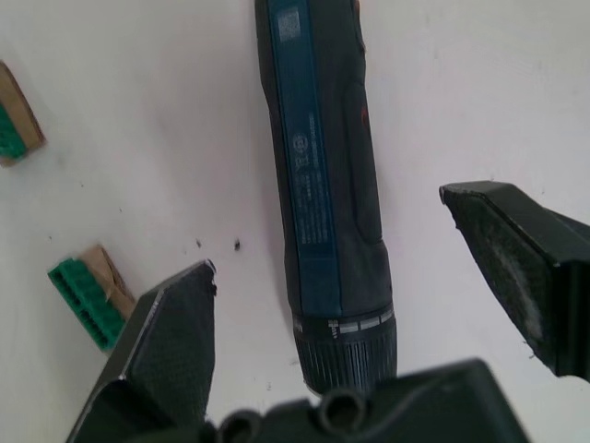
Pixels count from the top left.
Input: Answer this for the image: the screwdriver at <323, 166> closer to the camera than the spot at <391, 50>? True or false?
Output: True.
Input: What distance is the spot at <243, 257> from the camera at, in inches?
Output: About 6.0 inches.
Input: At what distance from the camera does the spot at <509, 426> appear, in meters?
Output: It's about 0.044 meters away.
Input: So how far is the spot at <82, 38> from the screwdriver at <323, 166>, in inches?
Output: Close to 4.5 inches.
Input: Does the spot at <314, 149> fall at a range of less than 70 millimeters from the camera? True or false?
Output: False.
